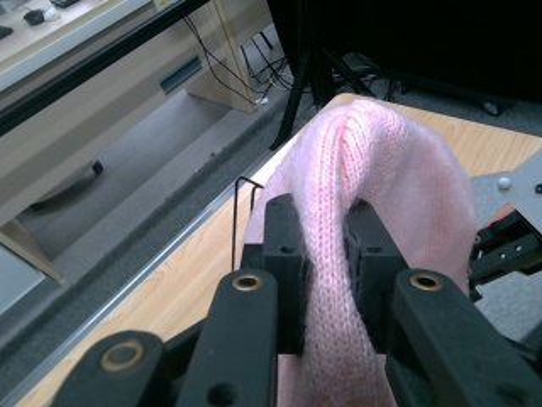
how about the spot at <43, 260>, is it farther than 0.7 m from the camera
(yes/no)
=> yes
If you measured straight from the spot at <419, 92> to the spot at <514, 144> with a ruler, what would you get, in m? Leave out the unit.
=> 1.22
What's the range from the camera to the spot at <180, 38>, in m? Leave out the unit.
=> 1.46
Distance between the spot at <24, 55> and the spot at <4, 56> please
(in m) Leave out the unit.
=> 0.05
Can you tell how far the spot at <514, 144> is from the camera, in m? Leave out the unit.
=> 0.55
